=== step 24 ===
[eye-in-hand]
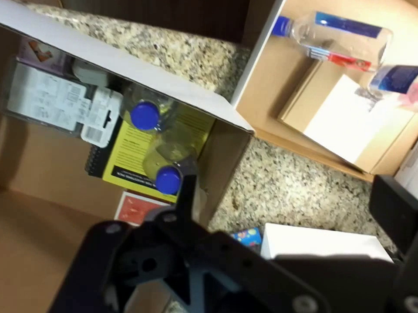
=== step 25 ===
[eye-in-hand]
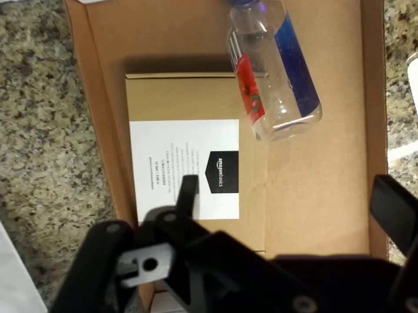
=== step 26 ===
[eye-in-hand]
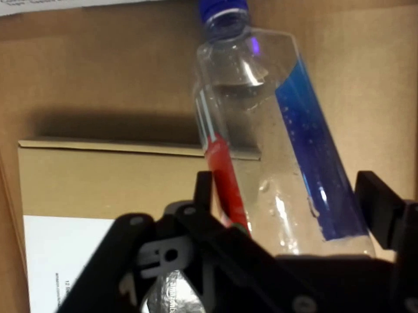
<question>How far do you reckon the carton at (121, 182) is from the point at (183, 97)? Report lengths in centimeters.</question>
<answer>7.3 centimetres</answer>
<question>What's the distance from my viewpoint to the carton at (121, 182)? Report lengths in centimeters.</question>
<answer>21.9 centimetres</answer>
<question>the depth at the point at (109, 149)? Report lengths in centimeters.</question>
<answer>21.5 centimetres</answer>
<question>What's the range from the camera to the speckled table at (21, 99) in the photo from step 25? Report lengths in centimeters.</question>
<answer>40.2 centimetres</answer>
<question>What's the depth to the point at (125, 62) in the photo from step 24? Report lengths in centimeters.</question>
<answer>40.4 centimetres</answer>
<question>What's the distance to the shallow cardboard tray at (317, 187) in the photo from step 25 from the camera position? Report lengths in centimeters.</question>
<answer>41.0 centimetres</answer>
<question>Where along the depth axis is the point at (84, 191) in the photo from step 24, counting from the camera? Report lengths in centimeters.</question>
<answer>60.4 centimetres</answer>
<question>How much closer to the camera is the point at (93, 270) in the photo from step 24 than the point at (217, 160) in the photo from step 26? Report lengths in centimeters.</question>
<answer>8.1 centimetres</answer>
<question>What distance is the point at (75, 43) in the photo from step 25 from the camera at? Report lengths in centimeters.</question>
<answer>34.3 centimetres</answer>
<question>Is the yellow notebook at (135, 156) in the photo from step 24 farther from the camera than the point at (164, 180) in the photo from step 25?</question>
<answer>Yes</answer>
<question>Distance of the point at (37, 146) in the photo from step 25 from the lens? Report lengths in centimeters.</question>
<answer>41.7 centimetres</answer>
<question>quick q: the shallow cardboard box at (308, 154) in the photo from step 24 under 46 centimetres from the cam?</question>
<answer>No</answer>
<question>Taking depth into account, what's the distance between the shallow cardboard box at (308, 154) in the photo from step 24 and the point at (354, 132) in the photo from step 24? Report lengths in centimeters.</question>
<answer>9.6 centimetres</answer>
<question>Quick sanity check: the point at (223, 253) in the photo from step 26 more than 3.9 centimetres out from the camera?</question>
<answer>Yes</answer>
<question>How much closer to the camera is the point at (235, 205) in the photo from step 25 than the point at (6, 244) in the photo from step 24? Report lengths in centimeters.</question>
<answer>7.6 centimetres</answer>
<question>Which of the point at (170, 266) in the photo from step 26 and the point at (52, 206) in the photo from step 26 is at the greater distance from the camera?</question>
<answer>The point at (52, 206) in the photo from step 26</answer>
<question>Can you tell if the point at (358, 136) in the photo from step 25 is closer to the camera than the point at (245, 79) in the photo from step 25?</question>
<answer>No</answer>
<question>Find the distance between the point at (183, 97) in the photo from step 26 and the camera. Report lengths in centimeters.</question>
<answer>23.0 centimetres</answer>
